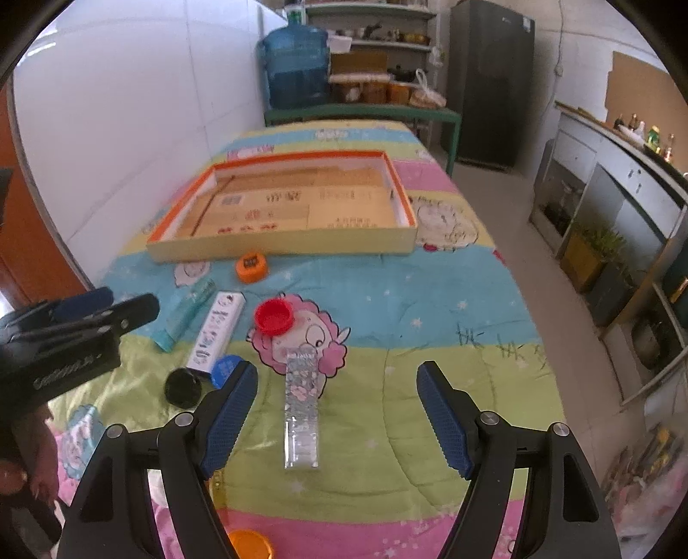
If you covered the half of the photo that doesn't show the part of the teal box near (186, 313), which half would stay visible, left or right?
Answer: Left
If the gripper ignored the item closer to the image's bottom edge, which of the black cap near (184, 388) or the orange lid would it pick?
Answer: The orange lid
